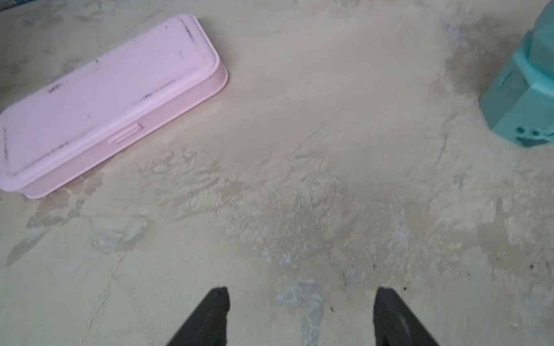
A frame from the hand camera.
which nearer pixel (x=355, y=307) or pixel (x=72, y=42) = pixel (x=355, y=307)
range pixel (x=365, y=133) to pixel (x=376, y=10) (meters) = 0.136
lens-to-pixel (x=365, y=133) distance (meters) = 0.221
